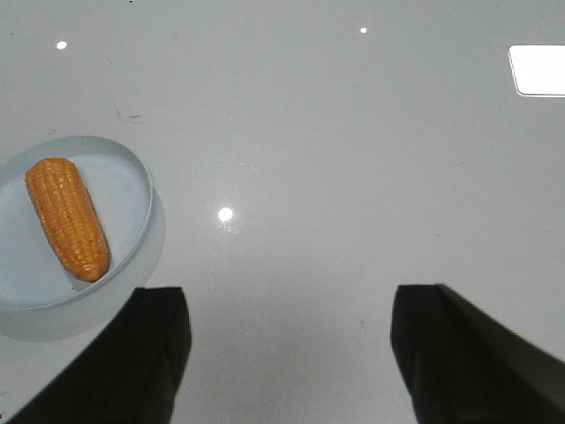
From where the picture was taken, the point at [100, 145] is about forty-five centimetres away.
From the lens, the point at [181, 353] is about eleven centimetres away.
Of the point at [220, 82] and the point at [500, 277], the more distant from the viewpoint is the point at [220, 82].
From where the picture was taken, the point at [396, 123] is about forty-five centimetres away.
